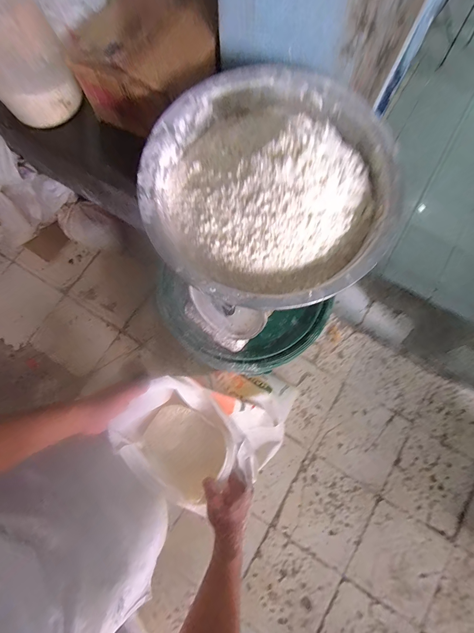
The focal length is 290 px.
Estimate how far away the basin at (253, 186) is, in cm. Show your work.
Opposite edges: (137, 186), (400, 186)
Actual span: about 34.3 cm
Span in the image = 400 - 137 = 263 px
Distance = focal length * actual span / span in the image = 290 * 34.3 / 263 = 37.8 cm
